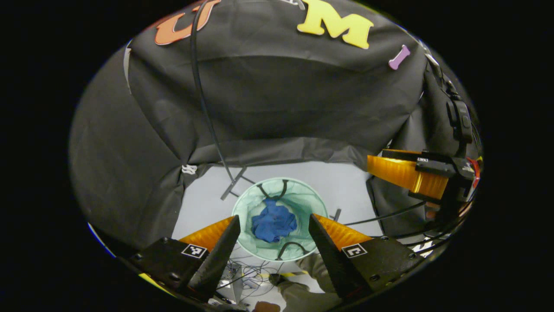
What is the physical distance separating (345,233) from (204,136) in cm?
79.5

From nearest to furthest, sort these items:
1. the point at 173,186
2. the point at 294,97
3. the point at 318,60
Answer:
the point at 318,60
the point at 294,97
the point at 173,186

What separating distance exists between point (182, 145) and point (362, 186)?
1303mm

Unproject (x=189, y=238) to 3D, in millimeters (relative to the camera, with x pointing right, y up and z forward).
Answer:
(-72, -75, 81)

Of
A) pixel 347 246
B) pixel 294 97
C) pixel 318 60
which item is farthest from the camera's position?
pixel 294 97

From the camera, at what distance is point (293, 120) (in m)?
0.656

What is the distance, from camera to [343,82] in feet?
1.533

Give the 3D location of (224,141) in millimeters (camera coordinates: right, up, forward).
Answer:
(-293, 112, 746)

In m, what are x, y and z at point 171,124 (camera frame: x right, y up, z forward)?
(-0.570, 0.217, 0.574)

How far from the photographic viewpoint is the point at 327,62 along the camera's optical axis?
1.270 feet

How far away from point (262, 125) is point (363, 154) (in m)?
0.791

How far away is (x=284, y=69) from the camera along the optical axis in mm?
421

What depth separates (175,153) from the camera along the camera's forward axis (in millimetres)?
758

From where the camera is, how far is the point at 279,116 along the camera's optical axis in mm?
629

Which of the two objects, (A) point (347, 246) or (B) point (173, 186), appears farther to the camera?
(B) point (173, 186)

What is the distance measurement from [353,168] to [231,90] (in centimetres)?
104.3

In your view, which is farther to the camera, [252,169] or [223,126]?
[252,169]

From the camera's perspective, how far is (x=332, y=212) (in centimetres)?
77.6

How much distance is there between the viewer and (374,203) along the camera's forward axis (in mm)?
806

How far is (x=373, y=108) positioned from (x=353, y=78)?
26.2 centimetres

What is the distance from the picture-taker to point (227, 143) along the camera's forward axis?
2.497ft

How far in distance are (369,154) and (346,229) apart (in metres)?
1.025

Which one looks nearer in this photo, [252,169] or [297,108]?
[297,108]
